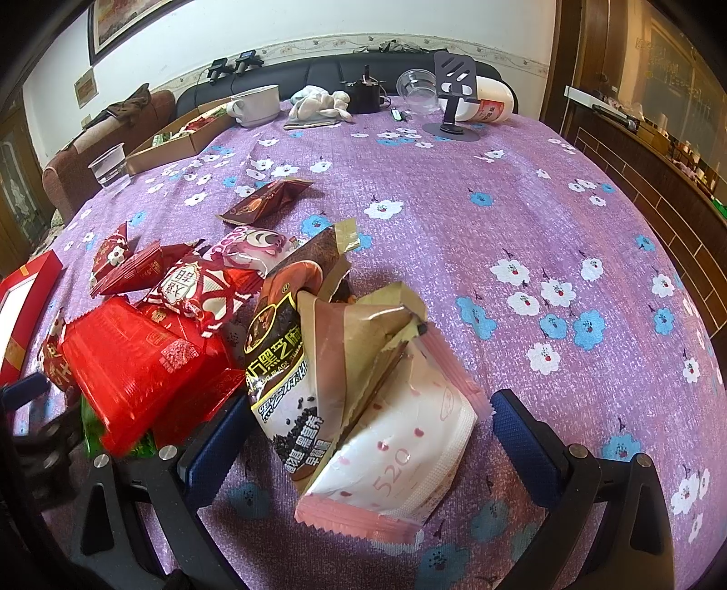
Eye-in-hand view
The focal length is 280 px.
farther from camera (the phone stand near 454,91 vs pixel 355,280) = phone stand near 454,91
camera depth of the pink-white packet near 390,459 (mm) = 68
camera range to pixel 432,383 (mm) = 81
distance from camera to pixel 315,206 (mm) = 193
